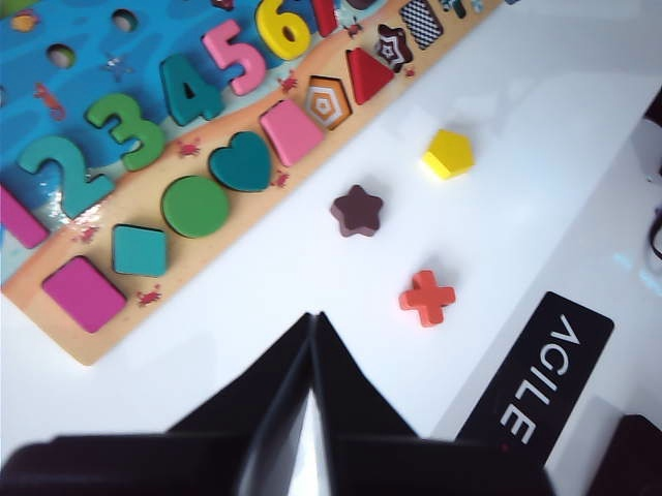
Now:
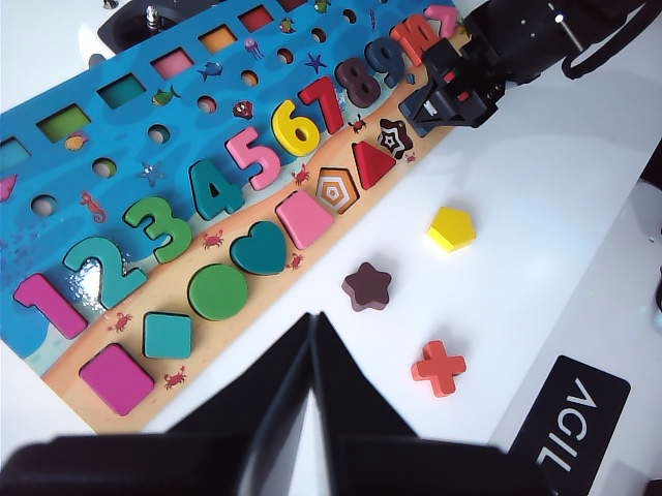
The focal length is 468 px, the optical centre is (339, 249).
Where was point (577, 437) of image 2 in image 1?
[558, 372]
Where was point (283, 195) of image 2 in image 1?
[268, 104]
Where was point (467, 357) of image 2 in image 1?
[456, 288]
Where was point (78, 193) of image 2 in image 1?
[31, 84]
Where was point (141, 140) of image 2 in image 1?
[103, 26]
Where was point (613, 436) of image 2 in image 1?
[594, 372]
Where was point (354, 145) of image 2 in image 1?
[348, 52]
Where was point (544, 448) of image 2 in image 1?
[525, 382]
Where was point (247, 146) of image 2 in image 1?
[227, 42]
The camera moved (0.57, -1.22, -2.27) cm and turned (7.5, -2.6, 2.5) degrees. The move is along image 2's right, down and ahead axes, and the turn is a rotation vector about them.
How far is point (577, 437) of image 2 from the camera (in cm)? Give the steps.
Same point in image 1: (558, 372)
Lens distortion: small
Corrected for the turn = (558, 372) rotated by (-7.5, 2.6, -2.5) degrees = (602, 433)
Parallax in x = 602 − 577 = 25 px
Pixels from centre = 602 − 339 = 263 px
Depth = (focal length × move right − pixels from centre × move ahead) ÷ parallax = (468 × 0.57 − 263 × (-2.27)) ÷ 25 = (266.76 − (-597.01)) ÷ 25 = 863.77 ÷ 25 = 34.6 cm
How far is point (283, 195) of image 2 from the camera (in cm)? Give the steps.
Same point in image 1: (268, 104)
Lens distortion: small
Corrected for the turn = (268, 104) rotated by (-7.5, 2.6, -2.5) degrees = (287, 172)
Parallax in y = 172 − 195 = -23 px
Pixels from centre = 172 − 249 = -77 px
Depth = (focal length × move down − pixels from centre × move ahead) ÷ parallax = (468 × (-1.22) − (-77) × (-2.27)) ÷ (-23) = (-570.96 − 174.79) ÷ (-23) = -745.75 ÷ (-23) = 32.4 cm
